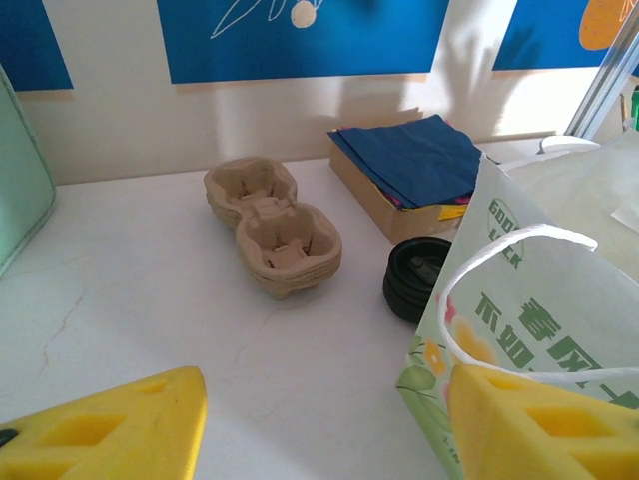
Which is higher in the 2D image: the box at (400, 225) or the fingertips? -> the box at (400, 225)
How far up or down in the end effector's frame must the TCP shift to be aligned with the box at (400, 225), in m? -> 0.131 down
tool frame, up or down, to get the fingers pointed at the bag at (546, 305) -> down
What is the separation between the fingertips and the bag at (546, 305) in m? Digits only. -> 0.138
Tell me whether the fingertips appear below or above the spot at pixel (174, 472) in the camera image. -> above
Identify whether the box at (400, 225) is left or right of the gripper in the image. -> right
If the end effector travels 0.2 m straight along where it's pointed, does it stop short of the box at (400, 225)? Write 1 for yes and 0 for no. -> 1
